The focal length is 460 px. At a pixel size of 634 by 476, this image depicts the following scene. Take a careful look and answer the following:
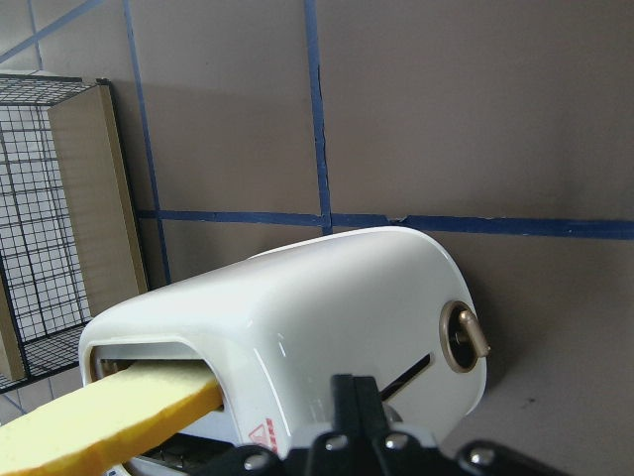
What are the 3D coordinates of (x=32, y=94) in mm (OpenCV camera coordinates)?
(-339, -169, 542)

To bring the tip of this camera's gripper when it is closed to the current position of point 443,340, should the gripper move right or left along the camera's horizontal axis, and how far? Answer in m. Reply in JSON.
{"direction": "right", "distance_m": 0.054}

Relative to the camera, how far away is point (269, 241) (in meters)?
0.41

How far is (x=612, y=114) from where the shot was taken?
0.23 meters

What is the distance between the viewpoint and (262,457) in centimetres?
10.4

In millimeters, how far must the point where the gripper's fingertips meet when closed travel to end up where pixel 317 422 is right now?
31

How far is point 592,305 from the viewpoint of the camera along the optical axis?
25.1 cm

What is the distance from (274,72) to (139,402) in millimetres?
258

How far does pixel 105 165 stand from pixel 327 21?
1.117 ft

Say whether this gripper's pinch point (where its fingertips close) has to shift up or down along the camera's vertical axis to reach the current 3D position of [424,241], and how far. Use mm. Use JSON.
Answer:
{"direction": "up", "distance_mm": 56}

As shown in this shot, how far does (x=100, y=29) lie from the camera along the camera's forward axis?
513 mm

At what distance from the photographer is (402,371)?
221mm

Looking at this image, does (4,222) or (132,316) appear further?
(4,222)

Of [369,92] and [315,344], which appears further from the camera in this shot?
[369,92]

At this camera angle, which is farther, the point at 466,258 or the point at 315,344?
the point at 466,258

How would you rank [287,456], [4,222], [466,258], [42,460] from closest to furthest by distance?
[287,456], [42,460], [466,258], [4,222]

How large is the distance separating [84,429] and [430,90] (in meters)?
0.26

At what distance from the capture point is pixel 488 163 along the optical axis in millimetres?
271

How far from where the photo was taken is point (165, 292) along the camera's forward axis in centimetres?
26.3

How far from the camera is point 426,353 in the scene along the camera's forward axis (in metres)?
0.24

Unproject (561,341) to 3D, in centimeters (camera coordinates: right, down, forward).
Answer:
(14.0, 6.0, 26.5)

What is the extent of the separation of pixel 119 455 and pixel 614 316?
251mm

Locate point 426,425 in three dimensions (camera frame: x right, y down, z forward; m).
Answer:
(0.053, 0.093, 0.229)

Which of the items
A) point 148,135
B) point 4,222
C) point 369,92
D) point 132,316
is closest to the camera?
point 132,316

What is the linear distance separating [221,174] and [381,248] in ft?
0.72

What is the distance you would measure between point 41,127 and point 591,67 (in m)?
0.66

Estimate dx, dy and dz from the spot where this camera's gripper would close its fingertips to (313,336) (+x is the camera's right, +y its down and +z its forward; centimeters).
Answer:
(-1.4, -1.6, 3.6)
